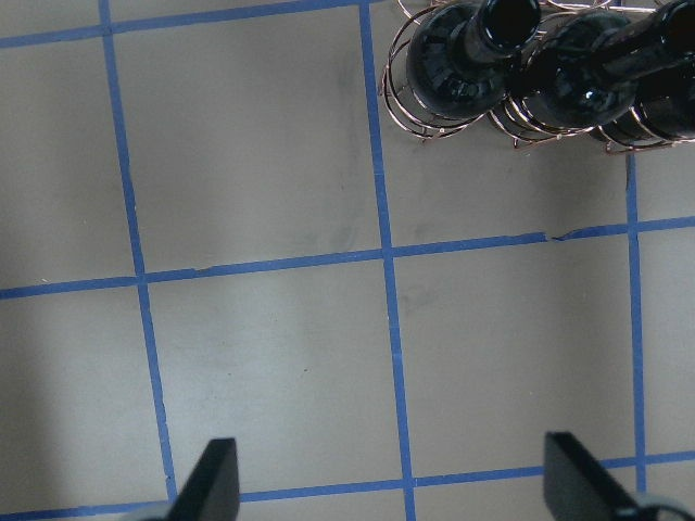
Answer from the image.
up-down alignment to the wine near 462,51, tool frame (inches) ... up 6.5
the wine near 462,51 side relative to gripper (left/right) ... right
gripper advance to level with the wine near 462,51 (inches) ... 5.4
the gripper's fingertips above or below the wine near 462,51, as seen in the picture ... below
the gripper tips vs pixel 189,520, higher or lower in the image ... higher
